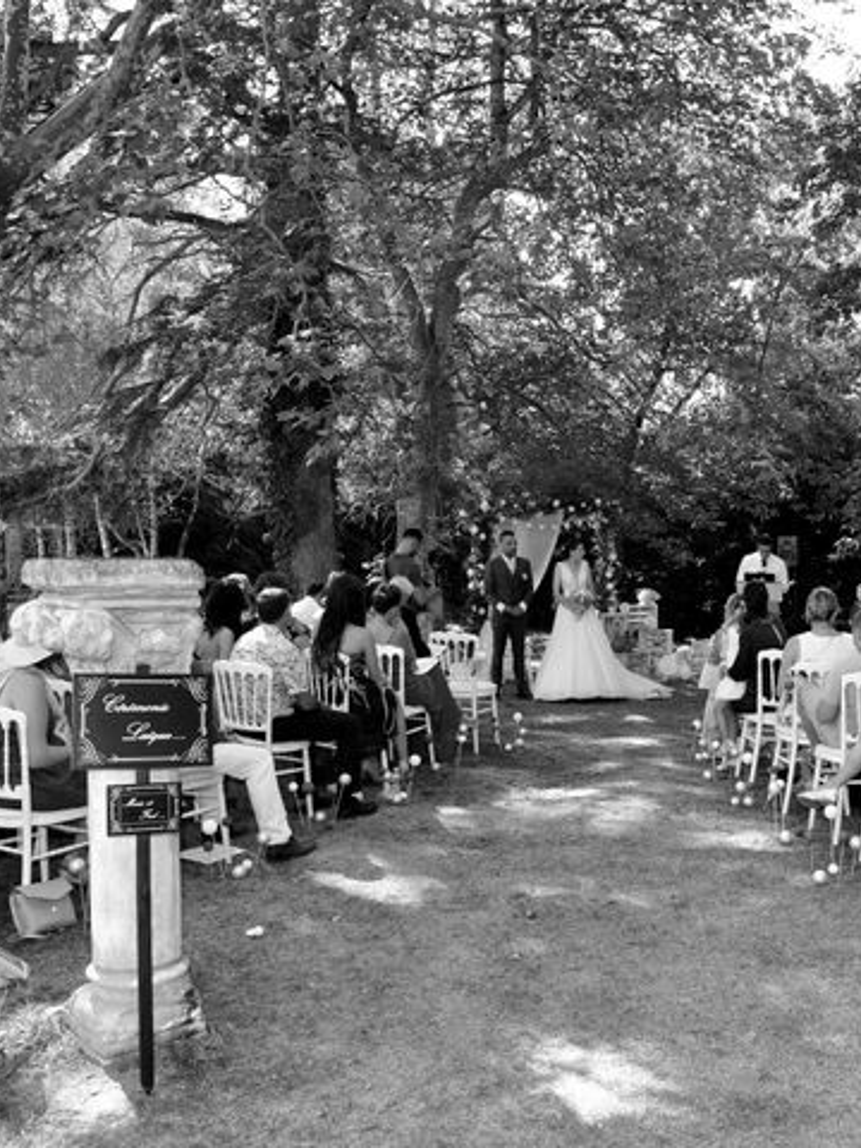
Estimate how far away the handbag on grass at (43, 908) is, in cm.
474.2
